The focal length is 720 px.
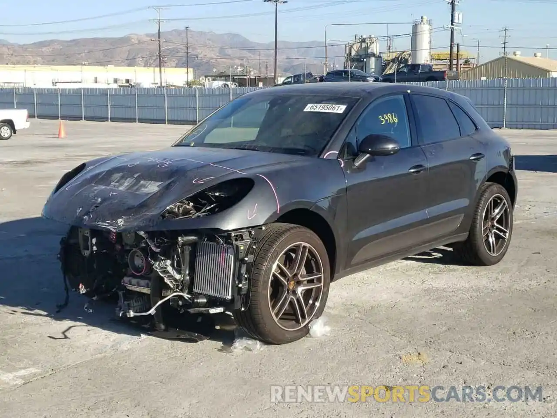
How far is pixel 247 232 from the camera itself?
454 cm

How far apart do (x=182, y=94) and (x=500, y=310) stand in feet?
120

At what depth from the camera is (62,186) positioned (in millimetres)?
5352

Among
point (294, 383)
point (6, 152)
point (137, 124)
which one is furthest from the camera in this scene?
point (137, 124)

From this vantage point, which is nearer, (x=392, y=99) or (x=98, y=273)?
(x=98, y=273)

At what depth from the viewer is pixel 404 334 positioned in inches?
200

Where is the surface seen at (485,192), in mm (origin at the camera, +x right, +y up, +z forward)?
(1955, 158, 6773)

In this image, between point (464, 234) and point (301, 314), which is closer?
point (301, 314)

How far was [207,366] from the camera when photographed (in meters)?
4.48

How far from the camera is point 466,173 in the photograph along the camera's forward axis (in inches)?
254

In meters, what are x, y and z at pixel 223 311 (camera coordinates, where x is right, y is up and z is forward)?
(-0.35, -0.65, 4.55)

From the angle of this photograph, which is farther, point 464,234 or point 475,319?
point 464,234

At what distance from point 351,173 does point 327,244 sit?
549mm

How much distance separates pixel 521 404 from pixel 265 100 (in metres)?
3.28

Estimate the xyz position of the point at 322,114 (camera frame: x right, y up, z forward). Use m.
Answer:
(0.34, 0.74, 5.59)

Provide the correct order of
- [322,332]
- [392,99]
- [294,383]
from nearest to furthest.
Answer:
1. [294,383]
2. [322,332]
3. [392,99]

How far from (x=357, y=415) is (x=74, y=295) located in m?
3.06

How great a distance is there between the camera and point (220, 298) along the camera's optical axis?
4.47 meters

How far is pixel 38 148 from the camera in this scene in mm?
21953

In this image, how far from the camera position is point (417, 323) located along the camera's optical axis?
531 centimetres

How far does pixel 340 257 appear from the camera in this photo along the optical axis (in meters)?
5.24

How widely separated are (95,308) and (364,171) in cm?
236

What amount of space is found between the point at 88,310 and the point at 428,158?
9.88ft
